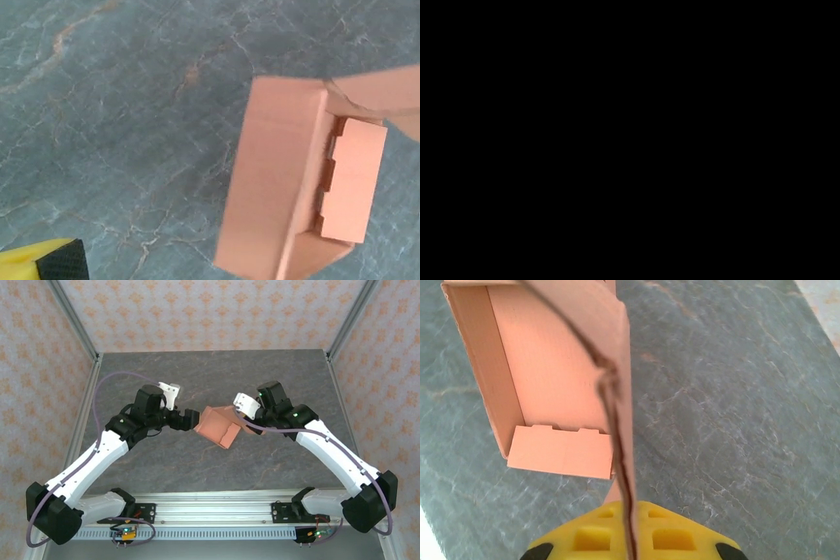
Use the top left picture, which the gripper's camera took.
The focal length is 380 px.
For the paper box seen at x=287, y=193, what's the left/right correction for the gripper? For the paper box seen at x=287, y=193: 0.007 m right.
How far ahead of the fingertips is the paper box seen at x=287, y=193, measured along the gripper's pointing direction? About 0.079 m, forward only.
